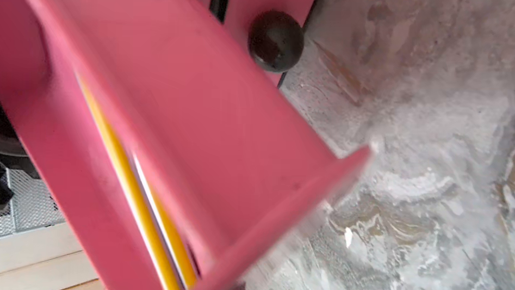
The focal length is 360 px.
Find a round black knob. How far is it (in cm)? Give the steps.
Location: (276, 34)
Edge pixels: (248, 41), (303, 41)
Apparent size = 303 - 248 = 55 px
Physical size ≈ 2.7 cm
Distance = focal length * physical size / apparent size = 360 * 2.7 / 55 = 17.7 cm
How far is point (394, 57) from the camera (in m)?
0.172
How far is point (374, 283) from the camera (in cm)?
20.8
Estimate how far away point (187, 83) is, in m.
0.072
